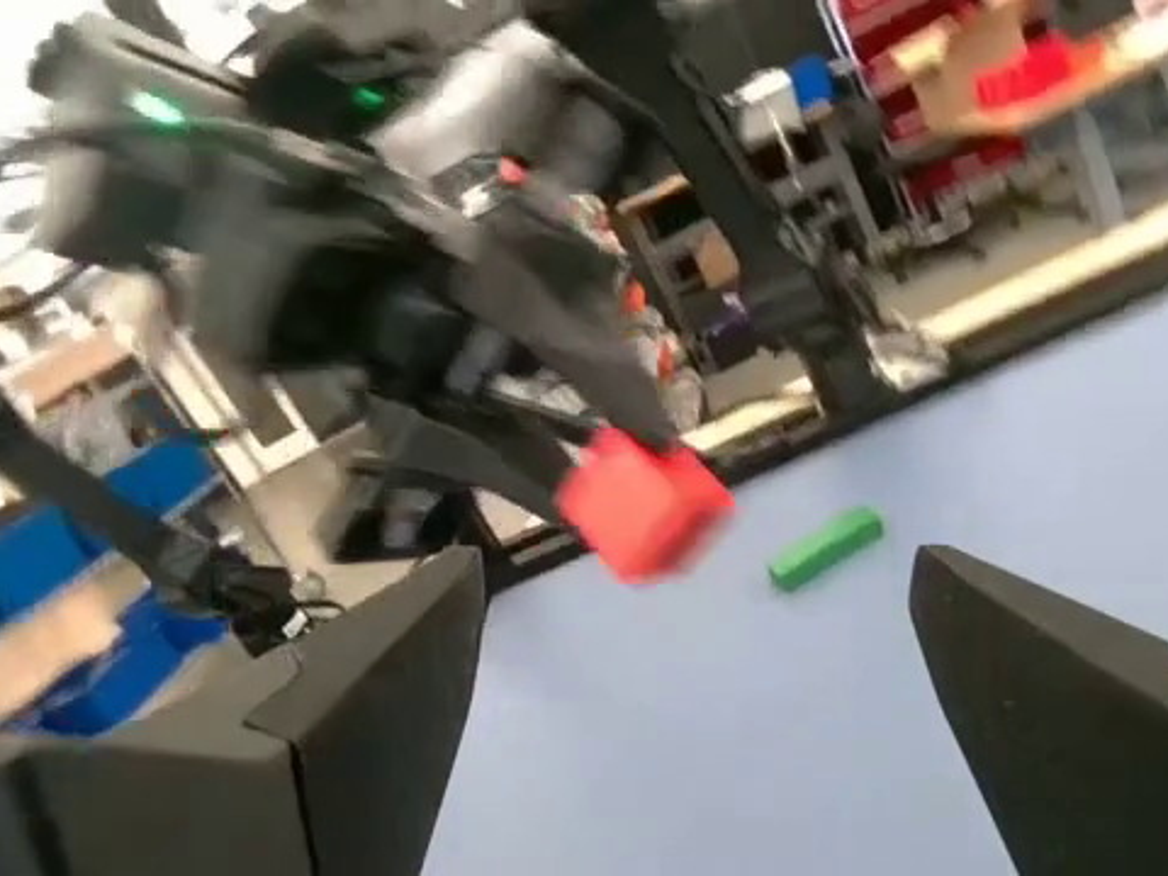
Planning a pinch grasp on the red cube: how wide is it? 0.046 metres wide.
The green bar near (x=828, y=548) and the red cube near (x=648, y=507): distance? Around 0.295 metres, point to point.
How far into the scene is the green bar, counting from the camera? Roughly 0.476 metres.
